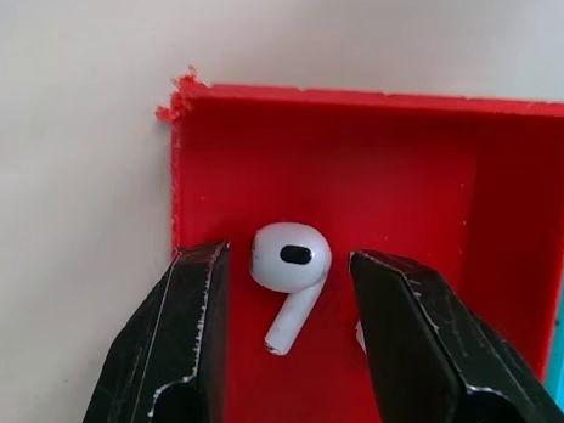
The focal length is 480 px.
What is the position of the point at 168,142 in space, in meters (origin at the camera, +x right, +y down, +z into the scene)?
(-0.025, -0.015, 0.104)

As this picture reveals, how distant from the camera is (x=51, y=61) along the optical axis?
0.099 metres

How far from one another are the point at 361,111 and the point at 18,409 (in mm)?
103

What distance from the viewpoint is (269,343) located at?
10.7cm

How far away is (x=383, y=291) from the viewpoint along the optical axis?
85 millimetres

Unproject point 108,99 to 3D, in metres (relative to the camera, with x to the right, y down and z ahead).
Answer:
(-0.037, -0.024, 0.101)

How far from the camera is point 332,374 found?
11.5cm

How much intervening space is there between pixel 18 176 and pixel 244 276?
0.054 m

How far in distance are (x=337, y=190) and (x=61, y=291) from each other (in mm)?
67

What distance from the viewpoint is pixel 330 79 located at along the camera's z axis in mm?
109

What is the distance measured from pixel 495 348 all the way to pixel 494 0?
85 millimetres

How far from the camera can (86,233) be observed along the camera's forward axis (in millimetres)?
105

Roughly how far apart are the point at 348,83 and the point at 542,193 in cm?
4.6

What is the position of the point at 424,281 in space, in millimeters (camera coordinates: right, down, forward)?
(23, 11, 79)

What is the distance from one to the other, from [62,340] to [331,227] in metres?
0.068

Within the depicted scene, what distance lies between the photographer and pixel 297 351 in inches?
4.49

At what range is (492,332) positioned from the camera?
7.0cm

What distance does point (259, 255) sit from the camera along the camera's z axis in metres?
0.101
